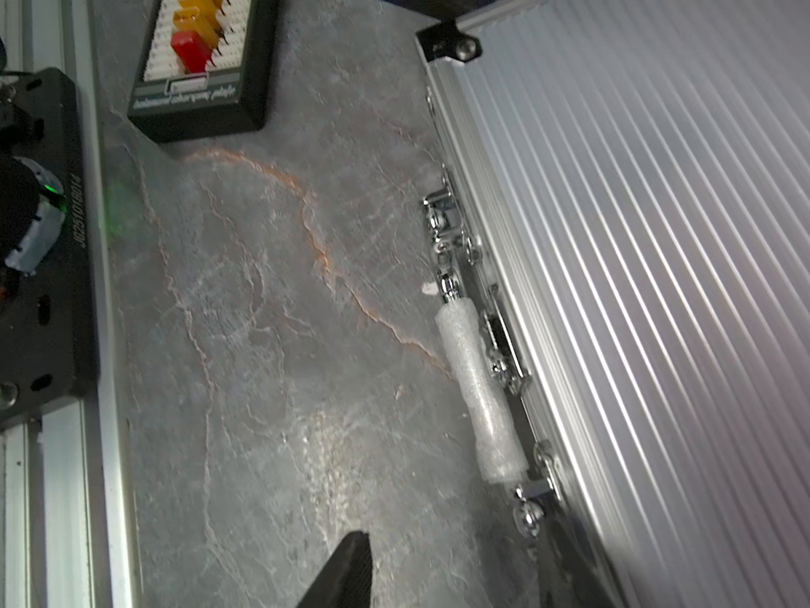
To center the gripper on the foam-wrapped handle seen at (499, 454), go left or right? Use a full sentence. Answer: Horizontally, the foam-wrapped handle seen at (499, 454) is offset from the gripper to the right.
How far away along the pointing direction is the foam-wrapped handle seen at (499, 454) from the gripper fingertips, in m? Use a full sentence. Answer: Projected onto the approach axis, the distance from the fingertips to the foam-wrapped handle seen at (499, 454) comes to 0.041 m.
